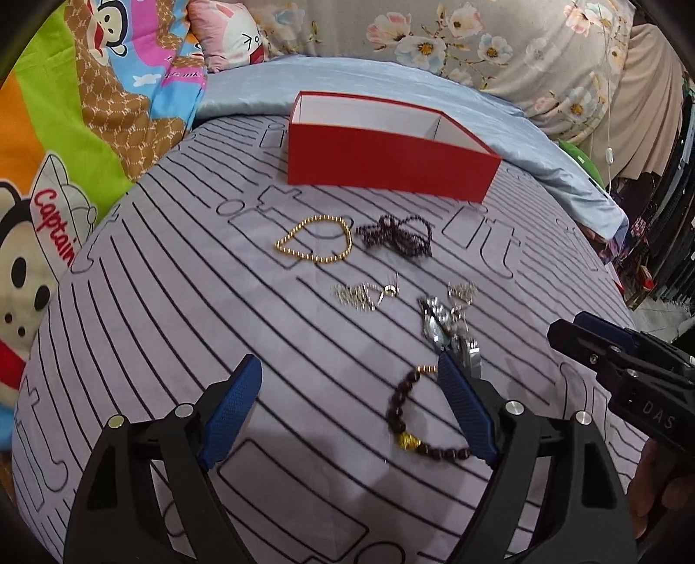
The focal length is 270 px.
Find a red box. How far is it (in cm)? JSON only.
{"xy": [346, 139], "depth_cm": 21.8}
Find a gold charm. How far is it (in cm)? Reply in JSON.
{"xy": [302, 224], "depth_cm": 21.2}
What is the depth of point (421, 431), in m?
0.13
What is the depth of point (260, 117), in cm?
38.2
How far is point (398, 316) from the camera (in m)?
0.17
